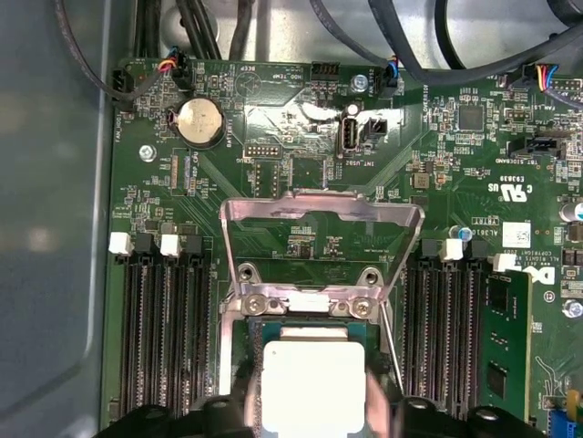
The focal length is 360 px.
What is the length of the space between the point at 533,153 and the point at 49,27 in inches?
7.77

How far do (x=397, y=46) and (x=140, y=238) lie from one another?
4.81 inches

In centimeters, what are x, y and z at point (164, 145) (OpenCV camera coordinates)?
(-5.7, -3.6, 16.4)

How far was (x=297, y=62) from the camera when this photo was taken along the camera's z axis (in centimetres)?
17.9

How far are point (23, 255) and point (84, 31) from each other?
91 millimetres

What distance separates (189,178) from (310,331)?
86 millimetres

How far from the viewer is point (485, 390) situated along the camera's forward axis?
153 millimetres

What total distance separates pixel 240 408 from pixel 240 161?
10.4cm

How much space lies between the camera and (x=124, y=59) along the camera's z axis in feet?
0.540

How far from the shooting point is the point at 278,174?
16.4 cm

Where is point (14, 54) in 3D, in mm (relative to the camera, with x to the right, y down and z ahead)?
(-83, -51, 108)

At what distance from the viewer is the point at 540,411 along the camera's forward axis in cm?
16.3

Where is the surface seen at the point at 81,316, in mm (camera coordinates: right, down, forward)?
(-86, 38, 148)

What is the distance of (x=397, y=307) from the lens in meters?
0.162

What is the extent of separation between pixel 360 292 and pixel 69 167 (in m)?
0.126

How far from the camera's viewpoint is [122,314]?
0.159 meters

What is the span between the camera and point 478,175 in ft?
0.542

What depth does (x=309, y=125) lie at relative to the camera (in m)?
0.165
